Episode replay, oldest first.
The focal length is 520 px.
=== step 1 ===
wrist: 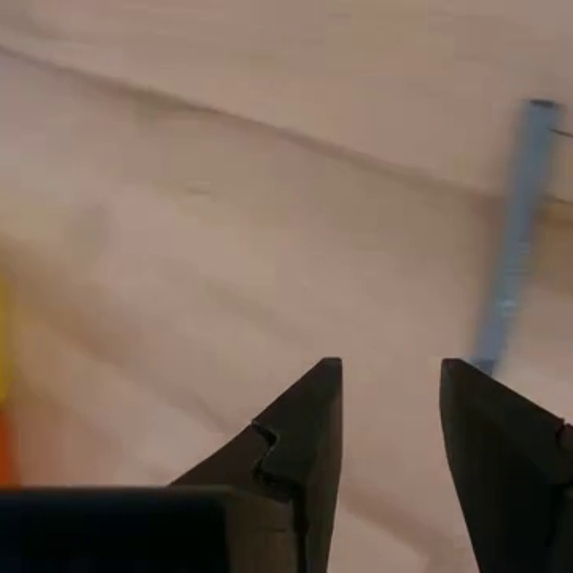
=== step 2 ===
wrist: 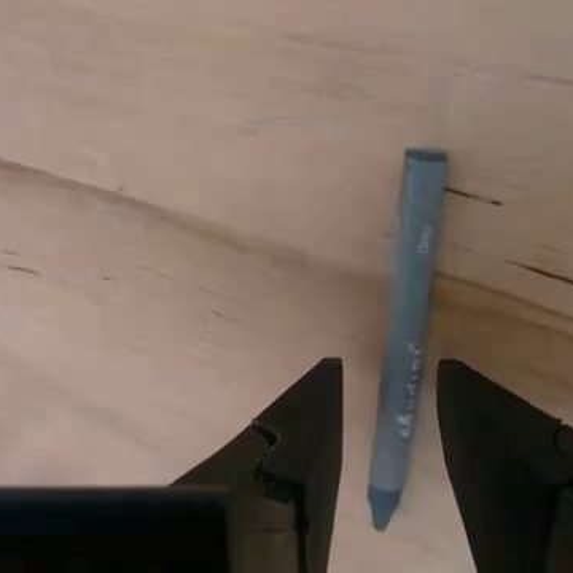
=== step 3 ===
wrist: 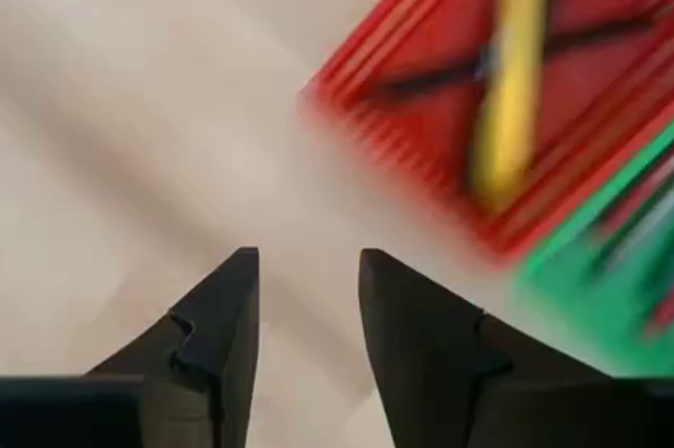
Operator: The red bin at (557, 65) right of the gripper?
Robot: yes
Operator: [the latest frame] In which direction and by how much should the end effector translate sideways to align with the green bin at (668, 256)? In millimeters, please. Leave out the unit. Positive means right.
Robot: +183
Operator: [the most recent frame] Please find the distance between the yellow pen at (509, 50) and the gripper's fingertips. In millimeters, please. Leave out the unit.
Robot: 177
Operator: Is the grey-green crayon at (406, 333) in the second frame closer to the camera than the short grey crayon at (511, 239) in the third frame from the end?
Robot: yes
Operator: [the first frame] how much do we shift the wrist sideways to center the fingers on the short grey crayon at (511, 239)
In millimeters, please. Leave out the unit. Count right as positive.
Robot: +36
